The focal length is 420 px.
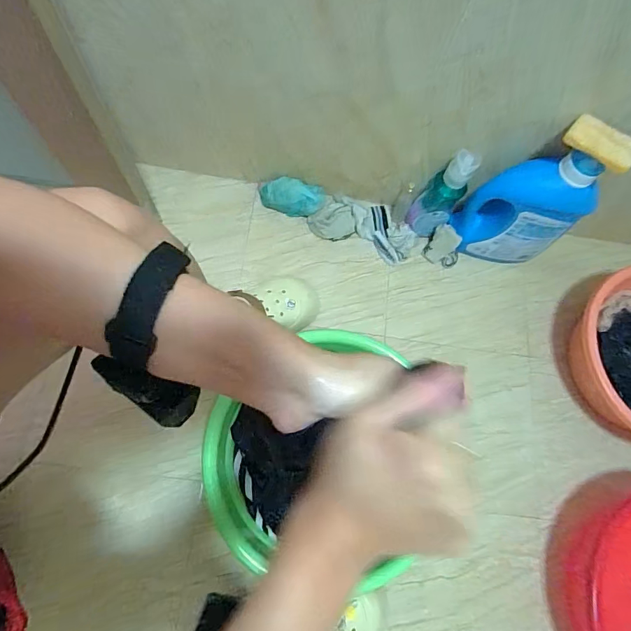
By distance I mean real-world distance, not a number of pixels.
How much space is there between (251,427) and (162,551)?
235 millimetres

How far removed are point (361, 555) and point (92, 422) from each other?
636mm

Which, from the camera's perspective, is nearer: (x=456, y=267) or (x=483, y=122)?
(x=483, y=122)

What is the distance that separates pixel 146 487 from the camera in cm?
68.9

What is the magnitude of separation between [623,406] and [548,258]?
320 mm

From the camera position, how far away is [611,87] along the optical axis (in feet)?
1.837

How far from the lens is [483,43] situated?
0.549 metres

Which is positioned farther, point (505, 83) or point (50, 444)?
point (50, 444)

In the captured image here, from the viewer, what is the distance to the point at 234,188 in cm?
86.2

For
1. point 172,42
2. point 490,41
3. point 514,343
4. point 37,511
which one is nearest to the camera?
point 490,41

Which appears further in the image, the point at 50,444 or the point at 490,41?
the point at 50,444

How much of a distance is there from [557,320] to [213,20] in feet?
2.632

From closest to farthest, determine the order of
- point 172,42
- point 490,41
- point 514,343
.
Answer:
point 490,41 < point 172,42 < point 514,343

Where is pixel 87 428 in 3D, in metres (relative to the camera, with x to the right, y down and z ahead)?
(-0.385, 0.191, 0.703)

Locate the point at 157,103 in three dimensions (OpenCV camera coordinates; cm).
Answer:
(-27.8, -37.2, 73.0)

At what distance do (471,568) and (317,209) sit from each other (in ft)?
2.274

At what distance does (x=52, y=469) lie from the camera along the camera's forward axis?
0.685 meters

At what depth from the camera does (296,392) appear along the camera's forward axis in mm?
234

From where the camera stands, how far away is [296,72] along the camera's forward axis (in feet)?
2.101

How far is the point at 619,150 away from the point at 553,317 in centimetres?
36.1

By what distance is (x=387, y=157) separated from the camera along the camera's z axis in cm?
76.2

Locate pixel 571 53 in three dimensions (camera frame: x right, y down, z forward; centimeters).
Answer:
(32.9, -33.6, 53.4)

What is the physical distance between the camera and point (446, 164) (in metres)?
0.728
